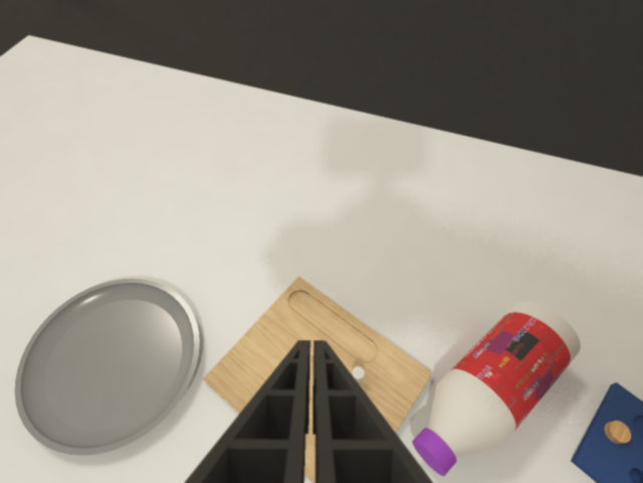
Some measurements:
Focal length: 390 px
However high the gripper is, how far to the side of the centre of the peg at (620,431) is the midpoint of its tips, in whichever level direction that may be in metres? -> Around 0.245 m
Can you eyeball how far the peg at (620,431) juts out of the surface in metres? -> Around 0.007 m
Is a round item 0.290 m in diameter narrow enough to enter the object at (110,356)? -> Nope
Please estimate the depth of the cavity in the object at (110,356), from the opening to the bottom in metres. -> Around 0.010 m
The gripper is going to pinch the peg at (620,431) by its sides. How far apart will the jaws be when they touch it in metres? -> Around 0.016 m
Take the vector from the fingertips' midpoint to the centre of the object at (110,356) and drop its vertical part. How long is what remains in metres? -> Around 0.181 m
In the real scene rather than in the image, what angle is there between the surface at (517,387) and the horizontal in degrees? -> Around 18 deg
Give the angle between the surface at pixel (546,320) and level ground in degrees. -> Around 13 deg
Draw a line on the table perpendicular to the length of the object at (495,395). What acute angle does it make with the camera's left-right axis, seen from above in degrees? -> Around 47 deg
